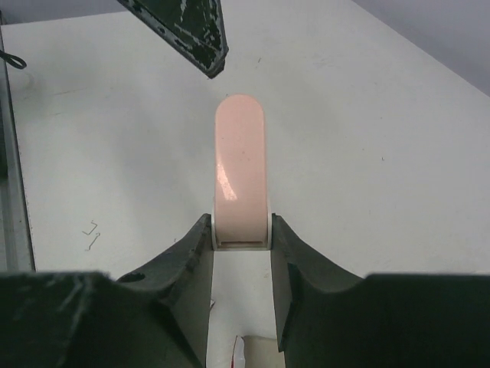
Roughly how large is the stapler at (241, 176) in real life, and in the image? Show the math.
Real size ~ 6.6 cm
Edge pixels: (241, 94), (241, 250)
Size in pixels = 250 - 94 = 156 px
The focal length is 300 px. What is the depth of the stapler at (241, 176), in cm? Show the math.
Depth = focal length * real size / size in pixels = 300 * 6.6 / 156 = 12.7 cm
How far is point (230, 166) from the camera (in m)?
0.124
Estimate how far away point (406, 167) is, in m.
0.391
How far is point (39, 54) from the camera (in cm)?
45.3
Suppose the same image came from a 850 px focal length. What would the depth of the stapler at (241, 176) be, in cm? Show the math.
Depth = focal length * real size / size in pixels = 850 * 6.6 / 156 = 36.0 cm
